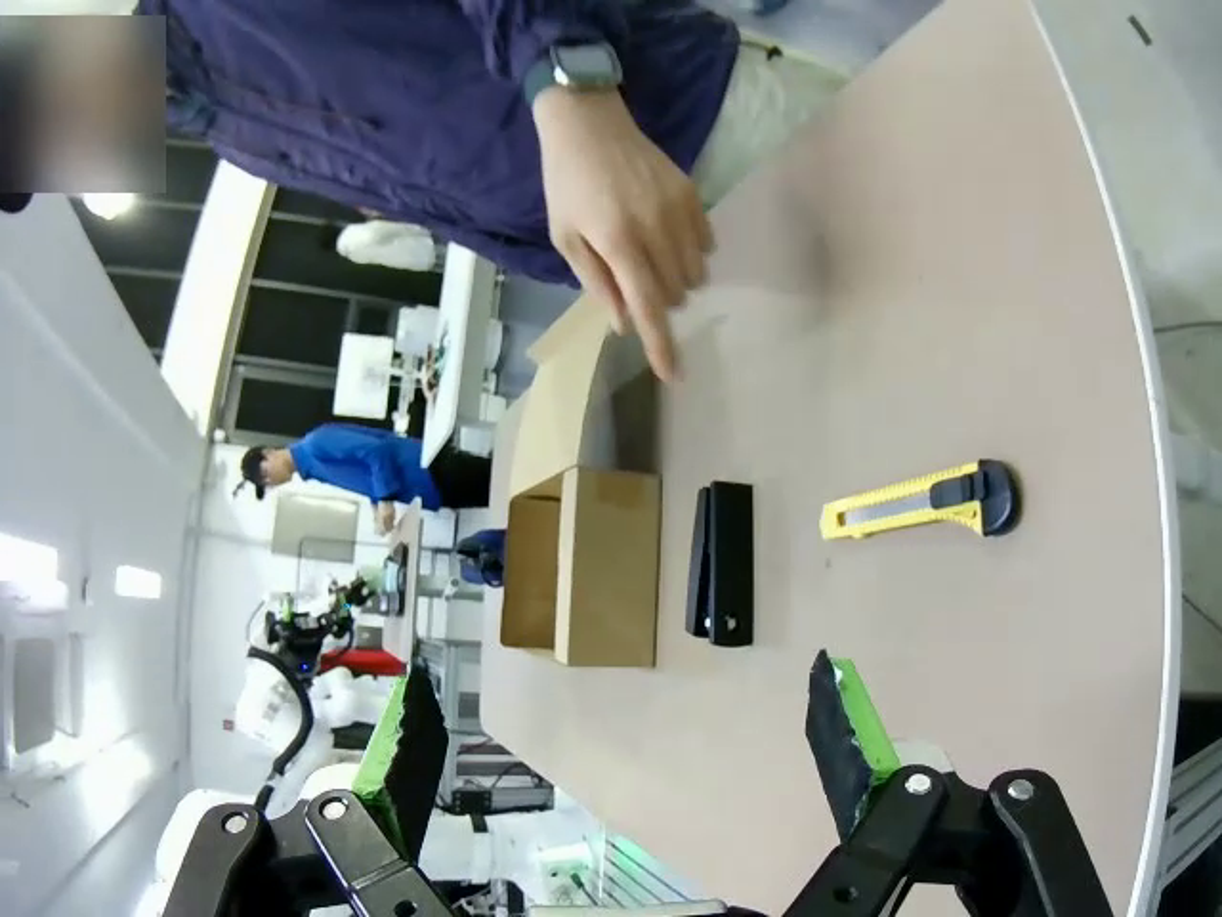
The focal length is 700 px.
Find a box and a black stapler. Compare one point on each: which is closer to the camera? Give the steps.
Box: at (583, 533), depth ≈ 61.7 cm
Black stapler: at (718, 574), depth ≈ 49.2 cm
Depths: 49.2 < 61.7
Closer: black stapler
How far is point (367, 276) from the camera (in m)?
6.17
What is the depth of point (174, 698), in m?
4.77
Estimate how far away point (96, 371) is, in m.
2.88
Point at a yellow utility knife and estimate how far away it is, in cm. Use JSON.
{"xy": [974, 495], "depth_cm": 31.0}
